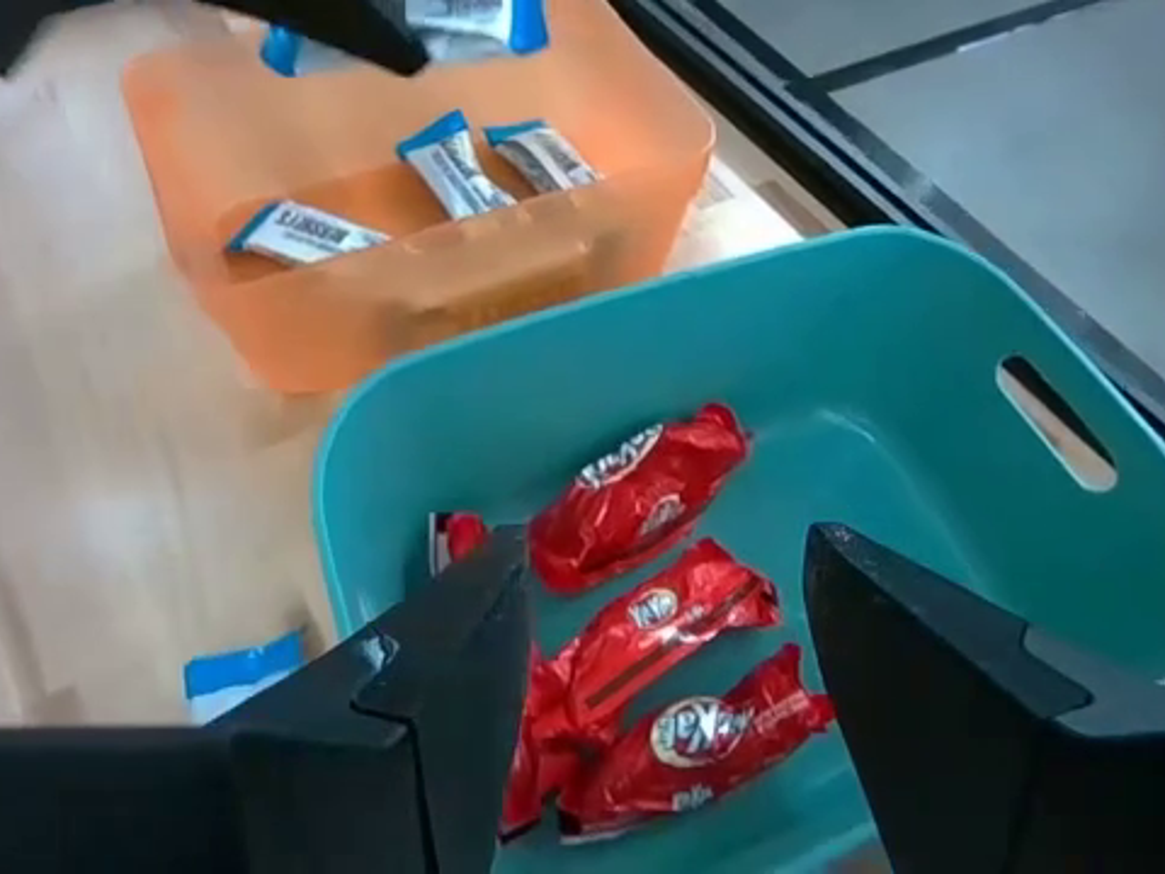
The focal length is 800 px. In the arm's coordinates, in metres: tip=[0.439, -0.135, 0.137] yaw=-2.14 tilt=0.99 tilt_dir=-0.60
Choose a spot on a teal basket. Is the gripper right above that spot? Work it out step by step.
Teal basket: pixel (1105, 571)
Where the gripper would land: (634, 773)
Gap right in the picture ~ 0.129 m
Gap up in the picture ~ 0.048 m
Picture right, in the arm's axes = (cos(yaw), sin(yaw)) = (cos(-2.14), sin(-2.14)) = (-0.539, -0.842)
Picture up, in the arm's axes = (-sin(yaw), cos(yaw)) = (0.842, -0.539)
Move = gap right * picture right + gap up * picture up = 0.129 * (-0.539, -0.842) + 0.048 * (0.842, -0.539) = (-0.029, -0.134) m
Target = tip + move = (0.439, -0.135) + (-0.029, -0.134) = (0.410, -0.269) m
Distance to move = sqrt((-0.029)**2 + (-0.134)**2) = 0.137 m
Lined up (within 0.02 m)? 0.137 >= 0.02, so no
